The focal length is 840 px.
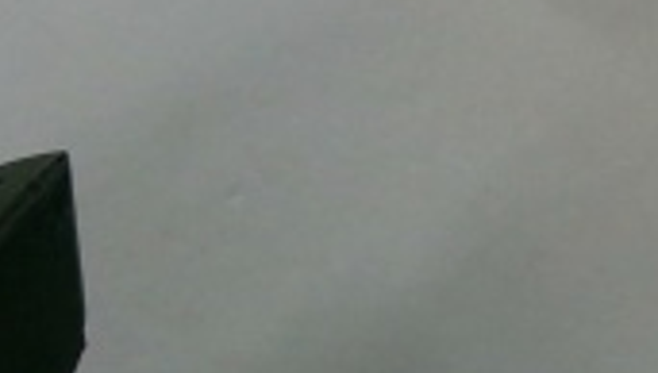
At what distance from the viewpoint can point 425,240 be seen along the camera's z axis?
6.51 inches

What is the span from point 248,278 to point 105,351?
1.16 inches

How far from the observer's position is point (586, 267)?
162mm

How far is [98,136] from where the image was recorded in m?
0.179

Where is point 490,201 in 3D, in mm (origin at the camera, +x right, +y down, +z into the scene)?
(33, 3, 168)

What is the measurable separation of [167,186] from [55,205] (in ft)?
0.265

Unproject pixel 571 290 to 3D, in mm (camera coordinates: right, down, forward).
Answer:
(46, 20, 160)

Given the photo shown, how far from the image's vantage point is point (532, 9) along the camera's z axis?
189 millimetres

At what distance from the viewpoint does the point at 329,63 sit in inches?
7.27

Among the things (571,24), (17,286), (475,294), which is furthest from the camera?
(571,24)

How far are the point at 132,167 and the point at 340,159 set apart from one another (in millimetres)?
44

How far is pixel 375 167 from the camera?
173mm

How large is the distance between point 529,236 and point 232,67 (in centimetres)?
7.4

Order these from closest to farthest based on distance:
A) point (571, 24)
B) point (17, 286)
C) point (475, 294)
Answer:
point (17, 286) < point (475, 294) < point (571, 24)

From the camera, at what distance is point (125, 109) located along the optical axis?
0.181 m

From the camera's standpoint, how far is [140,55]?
7.38 inches

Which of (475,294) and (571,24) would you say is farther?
(571,24)

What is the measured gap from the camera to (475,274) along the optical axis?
162 millimetres

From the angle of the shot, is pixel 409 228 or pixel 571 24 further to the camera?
pixel 571 24

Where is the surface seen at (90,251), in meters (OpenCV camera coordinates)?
(-0.047, 0.013, 0.167)

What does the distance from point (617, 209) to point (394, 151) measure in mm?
46
